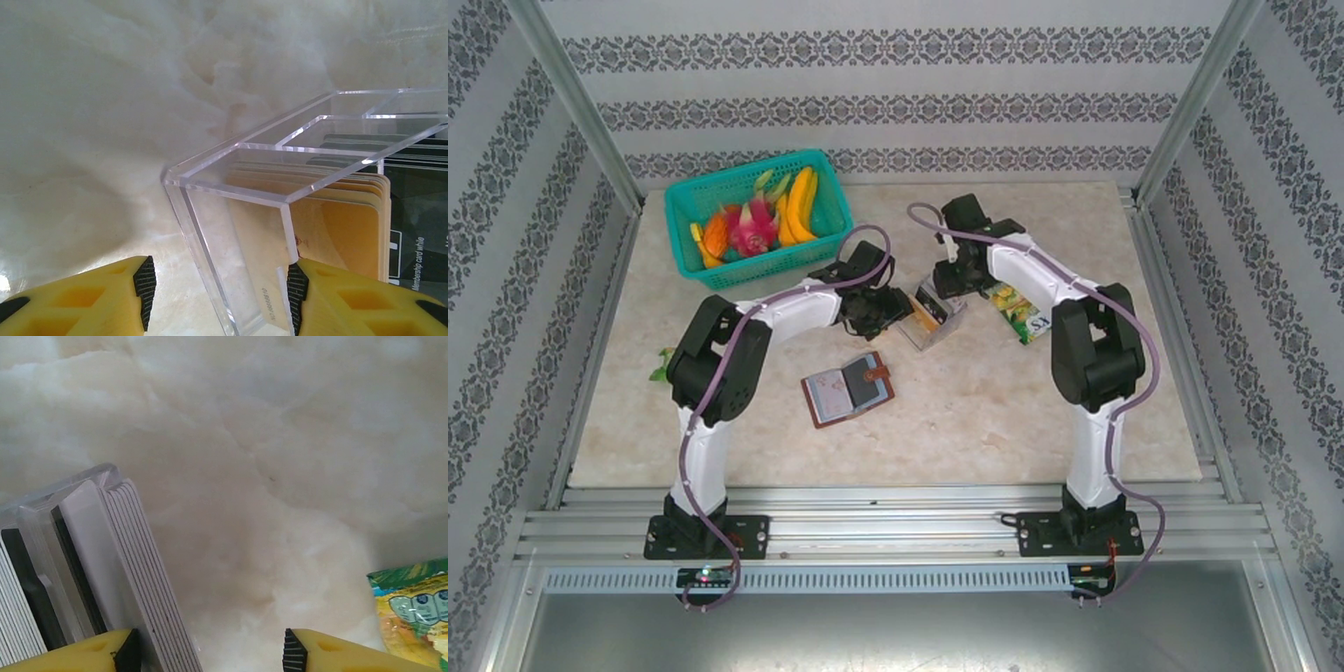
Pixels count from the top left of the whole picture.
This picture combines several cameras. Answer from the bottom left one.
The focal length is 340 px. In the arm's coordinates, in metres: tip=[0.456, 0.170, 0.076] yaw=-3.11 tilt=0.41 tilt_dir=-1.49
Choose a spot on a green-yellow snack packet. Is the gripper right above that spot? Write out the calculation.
Green-yellow snack packet: pixel (434, 608)
Going straight down, the gripper lands at: (215, 587)
Error right in the image: about 0.087 m
Error up in the image: about -0.004 m
Image right, in the arm's axes = (cos(yaw), sin(yaw)) = (cos(-3.11), sin(-3.11)) = (-1.000, -0.032)
Image up, in the arm's axes = (-sin(yaw), cos(yaw)) = (0.032, -1.000)
Move = error right * image right + error up * image up = 0.087 * (-1.000, -0.032) + (-0.004) * (0.032, -1.000) = (-0.087, 0.001) m
New position = tip + move = (0.456, 0.170) + (-0.087, 0.001) = (0.369, 0.171) m
Distance to move = sqrt((-0.087)^2 + 0.001^2) = 0.087 m
Lined up (within 0.02 m)? 0.087 >= 0.02, so no
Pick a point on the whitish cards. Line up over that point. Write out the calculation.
Whitish cards: pixel (154, 591)
Going straight down, the gripper lands at: (215, 587)
Error right in the image: about -0.015 m
Error up in the image: about 0.016 m
Image right, in the arm's axes = (cos(yaw), sin(yaw)) = (cos(-3.11), sin(-3.11)) = (-1.000, -0.032)
Image up, in the arm's axes = (-sin(yaw), cos(yaw)) = (0.032, -1.000)
Move = error right * image right + error up * image up = -0.015 * (-1.000, -0.032) + 0.016 * (0.032, -1.000) = (0.016, -0.016) m
New position = tip + move = (0.456, 0.170) + (0.016, -0.016) = (0.472, 0.154) m
Distance to move = sqrt(0.016^2 + (-0.016)^2) = 0.023 m
Lined up before moving (within 0.02 m)? 0.023 >= 0.02, so no
